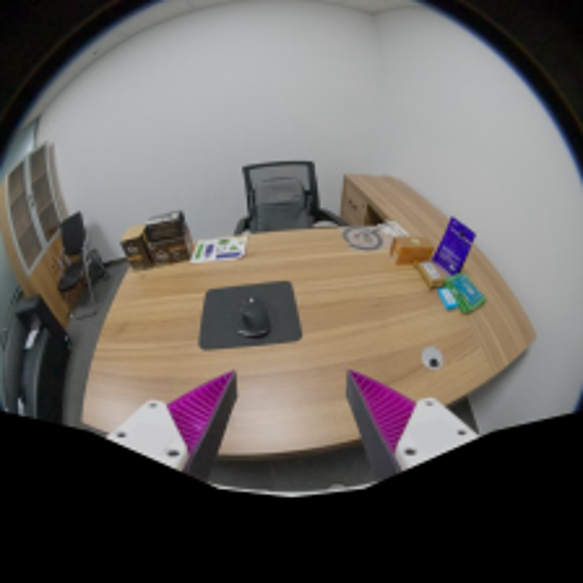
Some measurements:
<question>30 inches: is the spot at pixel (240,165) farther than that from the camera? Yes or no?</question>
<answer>yes</answer>
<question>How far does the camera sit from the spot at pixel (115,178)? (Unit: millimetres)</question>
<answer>1359</answer>
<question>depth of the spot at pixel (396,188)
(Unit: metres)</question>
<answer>1.310</answer>
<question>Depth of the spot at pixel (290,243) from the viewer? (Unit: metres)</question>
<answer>0.823</answer>
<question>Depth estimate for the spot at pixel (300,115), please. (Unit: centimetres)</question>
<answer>136.2</answer>
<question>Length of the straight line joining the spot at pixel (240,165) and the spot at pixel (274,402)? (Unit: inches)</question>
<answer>68.8</answer>
